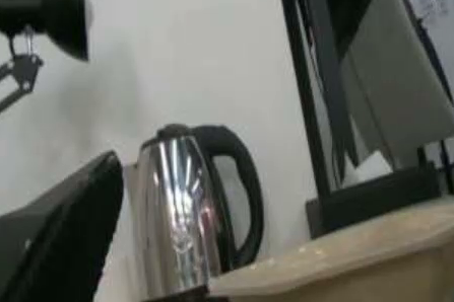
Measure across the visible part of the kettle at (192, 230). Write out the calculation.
Real span ≈ 20.0 cm
Edges: (134, 233), (263, 227)
Span in pixels = √((263 − 134)² + (233 − 227)²) = 129 px
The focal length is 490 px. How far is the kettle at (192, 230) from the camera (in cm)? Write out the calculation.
Distance from the camera = focal length × real span ÷ span in pixels = 490 × 20.0 ÷ 129 = 76.0 cm
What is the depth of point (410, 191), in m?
0.798
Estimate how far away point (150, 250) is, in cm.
72.6
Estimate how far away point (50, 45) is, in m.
0.897
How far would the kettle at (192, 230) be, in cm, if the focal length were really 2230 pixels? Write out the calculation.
Distance from the camera = focal length × real span ÷ span in pixels = 2230 × 20.0 ÷ 129 = 345.7 cm
